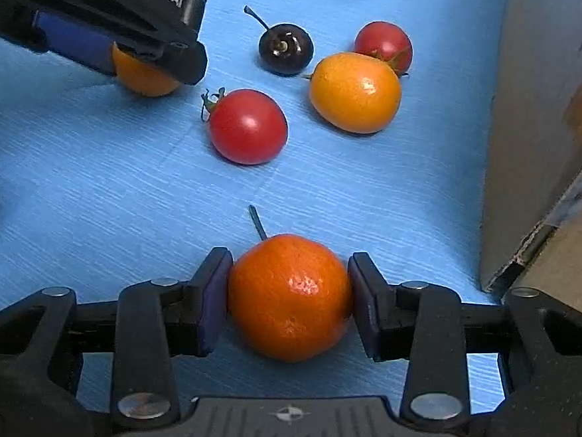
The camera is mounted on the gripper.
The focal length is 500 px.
Is the stemmed tangerine under 1 cm across?
[A] No
[B] Yes
Answer: A
Which side is the oval orange fruit at column 354, row 92 on compared to the red tomato at column 248, row 127 in the image, right or left?
[A] left
[B] right
Answer: B
If the stemmed tangerine stays put, does the red tomato at column 248, row 127 need a nudge closer to the camera or farther from the camera to meet it?
[A] farther
[B] closer
Answer: B
